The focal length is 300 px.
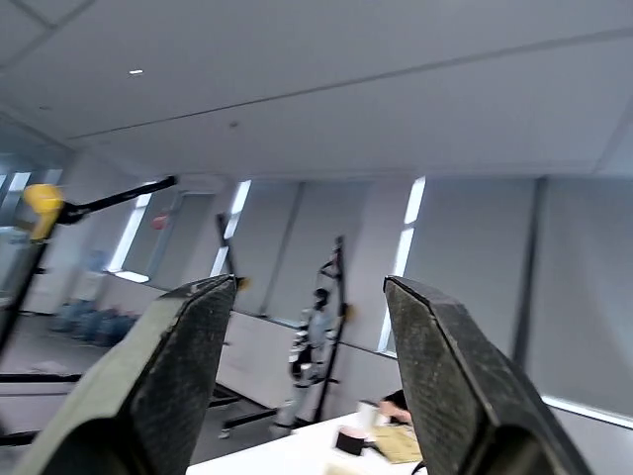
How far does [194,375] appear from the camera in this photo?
0.226 feet

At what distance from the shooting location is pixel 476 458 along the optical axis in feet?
0.175

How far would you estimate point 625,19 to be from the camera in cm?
111.2

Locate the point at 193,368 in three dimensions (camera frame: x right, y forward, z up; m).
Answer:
(-0.028, 0.068, -0.025)

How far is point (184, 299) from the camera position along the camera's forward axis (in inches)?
2.84

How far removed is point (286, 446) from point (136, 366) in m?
0.824

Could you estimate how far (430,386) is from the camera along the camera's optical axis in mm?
68

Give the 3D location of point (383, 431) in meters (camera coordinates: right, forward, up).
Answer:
(0.209, 0.947, -0.544)

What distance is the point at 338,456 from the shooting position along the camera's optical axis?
77.1cm

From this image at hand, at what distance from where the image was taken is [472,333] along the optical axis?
0.211 feet

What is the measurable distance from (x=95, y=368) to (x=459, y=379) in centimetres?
6.8

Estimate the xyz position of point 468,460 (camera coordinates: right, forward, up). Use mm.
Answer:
(28, 55, -37)

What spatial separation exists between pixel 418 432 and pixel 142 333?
6.7 cm

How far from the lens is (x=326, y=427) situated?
3.010 ft

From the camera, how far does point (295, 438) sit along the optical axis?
0.802 metres

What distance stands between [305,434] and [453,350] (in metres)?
0.909

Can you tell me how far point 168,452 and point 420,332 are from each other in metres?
0.059
